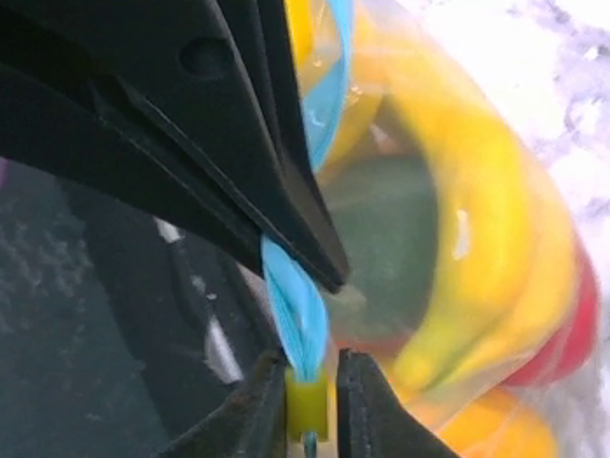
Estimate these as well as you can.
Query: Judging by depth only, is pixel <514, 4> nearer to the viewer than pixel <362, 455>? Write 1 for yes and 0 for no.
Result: 0
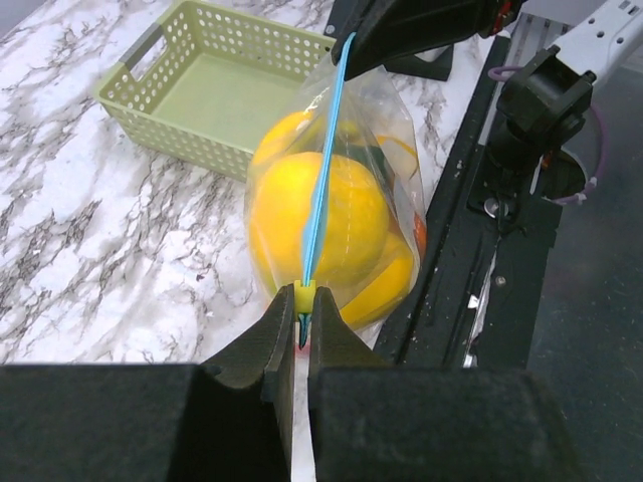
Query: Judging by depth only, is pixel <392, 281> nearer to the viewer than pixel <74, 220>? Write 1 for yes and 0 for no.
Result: 1
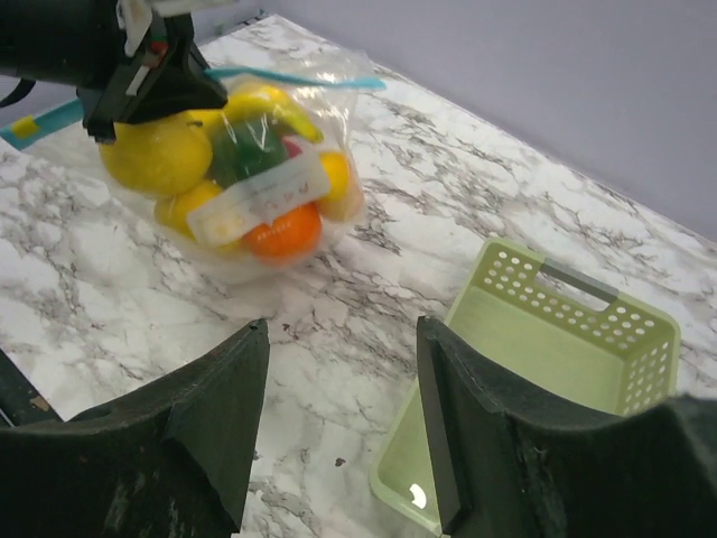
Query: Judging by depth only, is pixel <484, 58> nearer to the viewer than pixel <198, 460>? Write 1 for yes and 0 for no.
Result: 0
